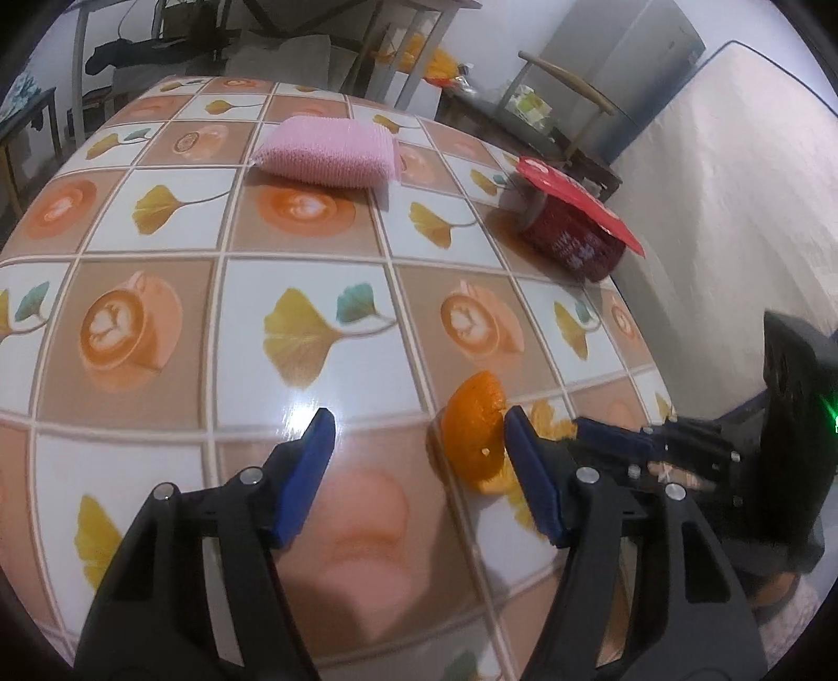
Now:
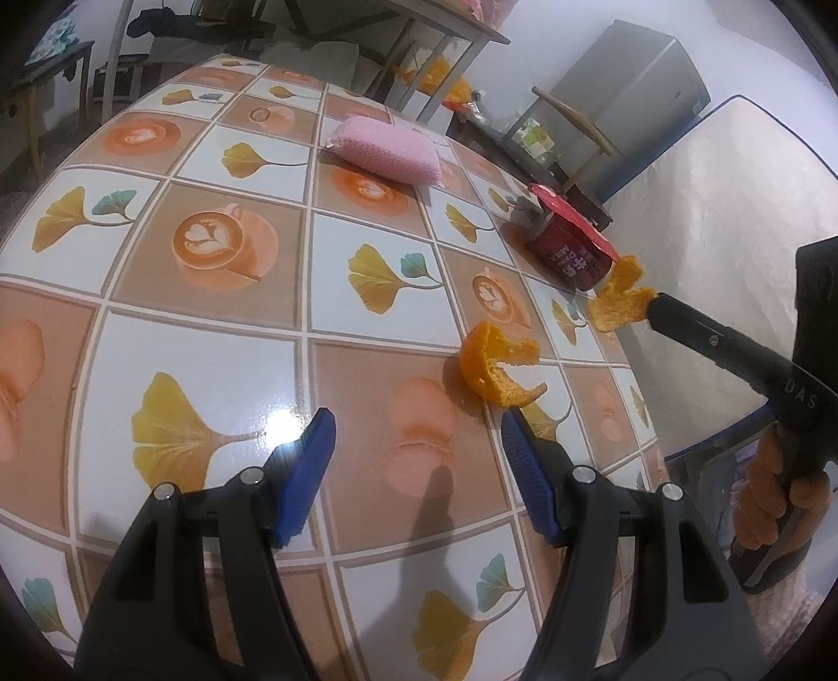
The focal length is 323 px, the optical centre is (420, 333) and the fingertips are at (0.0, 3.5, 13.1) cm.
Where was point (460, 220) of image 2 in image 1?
[428, 220]
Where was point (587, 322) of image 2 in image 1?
[601, 322]
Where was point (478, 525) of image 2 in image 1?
[441, 626]
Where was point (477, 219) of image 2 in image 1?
[454, 214]
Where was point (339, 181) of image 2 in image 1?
[265, 206]
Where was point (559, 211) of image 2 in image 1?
[554, 191]
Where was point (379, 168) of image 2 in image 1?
[316, 177]
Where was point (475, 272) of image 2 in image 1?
[446, 290]
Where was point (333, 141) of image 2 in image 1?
[258, 156]
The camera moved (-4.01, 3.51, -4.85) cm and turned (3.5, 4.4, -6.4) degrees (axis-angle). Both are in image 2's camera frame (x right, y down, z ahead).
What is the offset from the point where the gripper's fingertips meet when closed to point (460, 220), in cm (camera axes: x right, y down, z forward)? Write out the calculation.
Match in image 1: (428, 220)
Lens distortion: small
Corrected for the turn = (428, 220) rotated by (-3.5, -4.4, 6.4) degrees = (415, 242)
Disparity in x = 415 − 460 = -45 px
Pixels from centre = 415 − 420 = -5 px
Depth = (focal length × move right − pixels from centre × move ahead) ÷ disparity = (323 × (-4.01) − (-5) × (-4.85)) ÷ (-45) = (-1295.23 − 24.25) ÷ (-45) = -1319.48 ÷ (-45) = 29.3 cm
Right of the camera ≈ 3.8 cm
Down from the camera ≈ -10.8 cm
From the fingertips = (right, down, depth) − fingertips = (3.8, -10.8, 29.3) − (0.0, 3.5, 13.1) = (3.8, -14.3, 16.2) cm
Would closing now pinch that exact spot? no
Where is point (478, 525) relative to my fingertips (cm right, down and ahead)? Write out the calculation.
Match in image 1: (441, 626)
Lens distortion: too large to triangulate
Depth by eye ≈ 13.1 cm
Right of the camera ≈ 2.7 cm
Down from the camera ≈ 9.1 cm
From the fingertips = (right, down, depth) − fingertips = (2.7, 9.1, 13.1) − (0.0, 3.5, 13.1) = (2.7, 5.6, 0.0) cm
Would closing now pinch that exact spot? no
